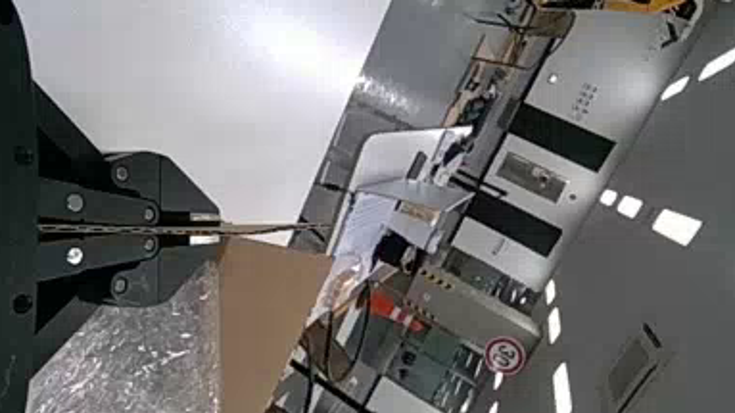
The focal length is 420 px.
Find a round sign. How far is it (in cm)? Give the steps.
Pixel: (505, 354)
Edges: (486, 356), (524, 356)
Apparent span = 524 - 486 = 38 px
Physical span ≈ 43.2 cm
Distance from the camera = focal length · physical span / apparent span = 420 · 43.2 / 38 = 477.5 cm
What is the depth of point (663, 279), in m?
4.255
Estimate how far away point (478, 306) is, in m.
8.120
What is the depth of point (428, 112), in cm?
386.3
